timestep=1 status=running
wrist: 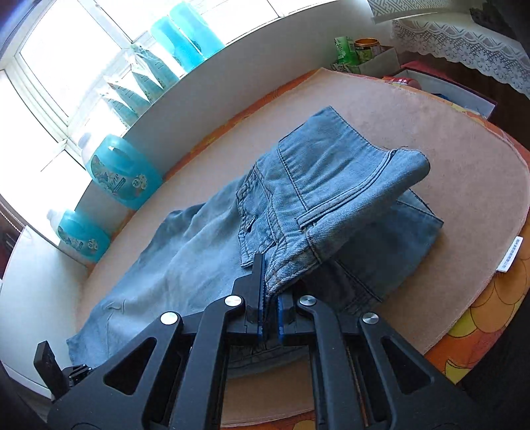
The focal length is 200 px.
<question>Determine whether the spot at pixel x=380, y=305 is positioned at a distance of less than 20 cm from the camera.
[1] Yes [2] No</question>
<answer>1</answer>
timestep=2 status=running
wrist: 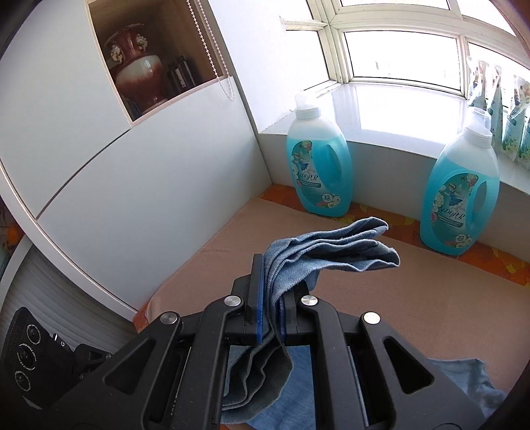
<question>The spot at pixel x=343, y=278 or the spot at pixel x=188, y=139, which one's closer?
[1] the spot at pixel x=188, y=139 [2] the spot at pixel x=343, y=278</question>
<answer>2</answer>
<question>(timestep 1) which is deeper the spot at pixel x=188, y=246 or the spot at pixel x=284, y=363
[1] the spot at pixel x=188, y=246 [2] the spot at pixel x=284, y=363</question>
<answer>1</answer>
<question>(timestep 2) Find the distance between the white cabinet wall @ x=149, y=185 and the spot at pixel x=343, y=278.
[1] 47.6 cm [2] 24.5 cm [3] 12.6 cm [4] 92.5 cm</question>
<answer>1</answer>
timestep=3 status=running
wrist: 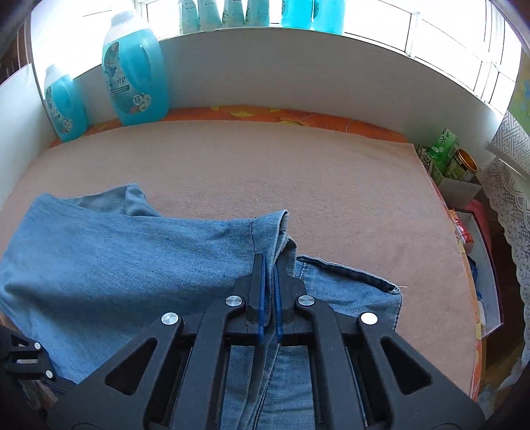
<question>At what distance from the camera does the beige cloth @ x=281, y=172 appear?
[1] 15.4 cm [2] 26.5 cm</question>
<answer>2</answer>
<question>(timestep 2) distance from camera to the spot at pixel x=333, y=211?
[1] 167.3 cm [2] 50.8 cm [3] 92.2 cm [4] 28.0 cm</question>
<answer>2</answer>
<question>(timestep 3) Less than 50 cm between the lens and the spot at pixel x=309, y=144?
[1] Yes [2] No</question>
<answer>1</answer>
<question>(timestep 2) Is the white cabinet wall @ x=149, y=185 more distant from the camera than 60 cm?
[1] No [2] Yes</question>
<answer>1</answer>
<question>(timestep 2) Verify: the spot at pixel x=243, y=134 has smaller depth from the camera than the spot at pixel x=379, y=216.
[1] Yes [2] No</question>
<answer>2</answer>
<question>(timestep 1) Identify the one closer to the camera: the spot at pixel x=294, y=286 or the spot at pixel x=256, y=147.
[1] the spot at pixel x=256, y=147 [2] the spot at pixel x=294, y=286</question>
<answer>2</answer>
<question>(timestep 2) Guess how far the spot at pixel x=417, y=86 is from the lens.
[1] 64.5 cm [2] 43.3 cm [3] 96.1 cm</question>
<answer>1</answer>
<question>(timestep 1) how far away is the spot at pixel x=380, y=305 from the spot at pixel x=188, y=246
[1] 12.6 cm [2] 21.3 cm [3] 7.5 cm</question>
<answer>2</answer>
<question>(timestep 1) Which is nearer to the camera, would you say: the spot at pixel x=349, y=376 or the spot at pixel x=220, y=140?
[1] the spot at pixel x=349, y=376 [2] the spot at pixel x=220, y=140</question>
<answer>1</answer>
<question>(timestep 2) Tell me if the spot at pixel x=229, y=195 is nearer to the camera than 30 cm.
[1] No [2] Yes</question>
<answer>1</answer>
